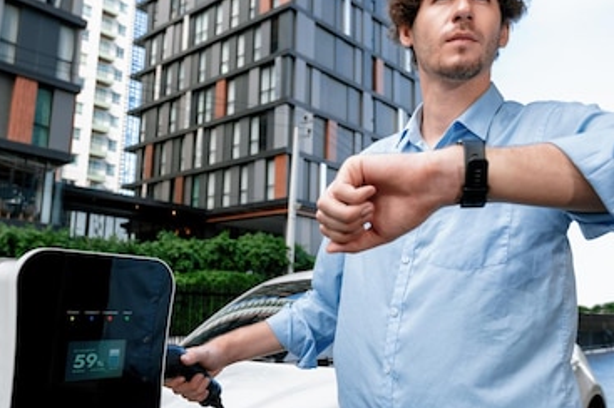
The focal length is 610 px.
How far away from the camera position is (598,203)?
97cm

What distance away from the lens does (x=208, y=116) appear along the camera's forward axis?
3990 centimetres

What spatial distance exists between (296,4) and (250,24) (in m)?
3.75

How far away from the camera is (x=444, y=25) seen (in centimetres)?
146

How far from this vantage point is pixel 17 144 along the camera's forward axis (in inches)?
943

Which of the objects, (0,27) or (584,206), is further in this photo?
(0,27)

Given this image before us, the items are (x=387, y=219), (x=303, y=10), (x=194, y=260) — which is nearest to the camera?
(x=387, y=219)

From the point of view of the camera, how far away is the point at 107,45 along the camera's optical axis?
6183 cm

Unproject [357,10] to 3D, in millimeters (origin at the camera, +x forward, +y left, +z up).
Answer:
(40106, -3315, 12787)

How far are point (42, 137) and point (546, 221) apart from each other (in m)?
26.7

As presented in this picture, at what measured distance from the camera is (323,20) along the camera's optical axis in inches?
1466

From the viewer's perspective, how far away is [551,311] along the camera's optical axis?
4.17ft

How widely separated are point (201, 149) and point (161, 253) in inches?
778

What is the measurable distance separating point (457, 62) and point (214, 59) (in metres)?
40.4

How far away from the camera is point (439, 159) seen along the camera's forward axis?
2.96 ft

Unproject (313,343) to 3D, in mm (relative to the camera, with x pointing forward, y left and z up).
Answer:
(1742, -19, -399)

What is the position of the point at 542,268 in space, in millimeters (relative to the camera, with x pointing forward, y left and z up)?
(1274, -489, -133)

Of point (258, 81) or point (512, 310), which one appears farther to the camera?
point (258, 81)

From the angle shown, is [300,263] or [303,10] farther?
[303,10]

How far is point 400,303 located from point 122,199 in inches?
1292

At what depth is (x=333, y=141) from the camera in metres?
37.1

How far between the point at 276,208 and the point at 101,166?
113 feet

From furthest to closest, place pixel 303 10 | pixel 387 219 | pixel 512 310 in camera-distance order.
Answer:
pixel 303 10 > pixel 512 310 > pixel 387 219
